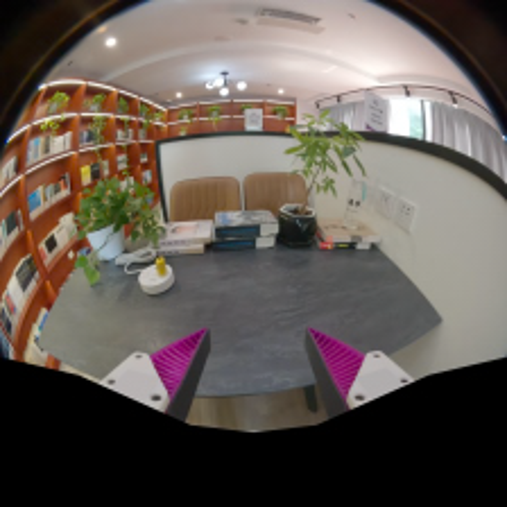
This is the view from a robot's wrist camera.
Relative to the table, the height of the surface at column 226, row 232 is 6.2 cm.
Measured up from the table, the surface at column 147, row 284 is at 3.1 cm.
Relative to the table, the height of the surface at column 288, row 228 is 6.3 cm.
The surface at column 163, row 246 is 2.6 cm above the table.
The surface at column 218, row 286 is 0.0 cm above the table.
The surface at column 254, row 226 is 7.4 cm above the table.
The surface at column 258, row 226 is 7.3 cm above the table.
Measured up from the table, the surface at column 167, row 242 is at 3.9 cm.
